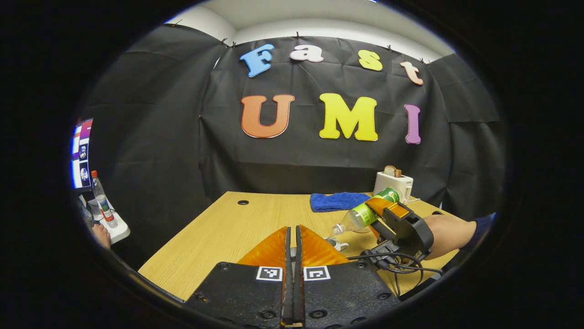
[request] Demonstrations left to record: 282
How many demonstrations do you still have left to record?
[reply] 282 demonstrations
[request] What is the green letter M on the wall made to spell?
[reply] The letter M is yellow, not green, and it is part of the word UMI.
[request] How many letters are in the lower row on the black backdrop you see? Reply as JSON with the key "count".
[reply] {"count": 3}
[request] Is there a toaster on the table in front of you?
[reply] Yes, there is.
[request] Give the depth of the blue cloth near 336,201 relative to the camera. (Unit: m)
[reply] about 0.619 m
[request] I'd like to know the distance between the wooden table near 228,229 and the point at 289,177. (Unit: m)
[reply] about 0.452 m
